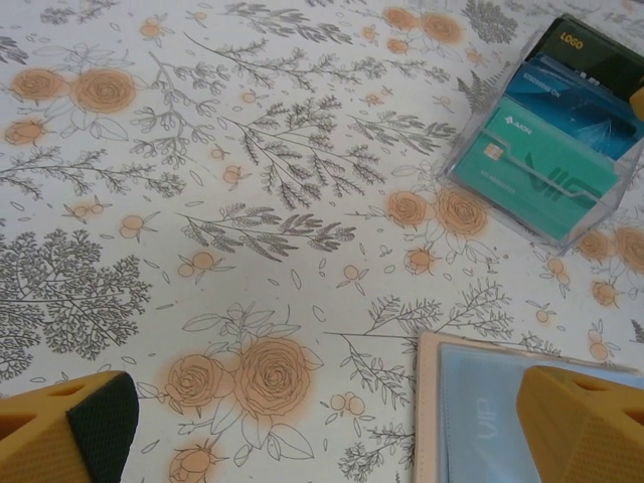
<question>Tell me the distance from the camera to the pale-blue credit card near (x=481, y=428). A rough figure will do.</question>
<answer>9 inches or so.</answer>
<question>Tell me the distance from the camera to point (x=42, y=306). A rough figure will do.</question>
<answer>8 inches or so.</answer>
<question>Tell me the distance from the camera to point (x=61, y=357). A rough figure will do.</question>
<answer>8 inches or so.</answer>
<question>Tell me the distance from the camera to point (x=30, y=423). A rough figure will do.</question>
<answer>3 inches or so.</answer>
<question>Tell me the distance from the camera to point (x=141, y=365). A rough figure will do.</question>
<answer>8 inches or so.</answer>
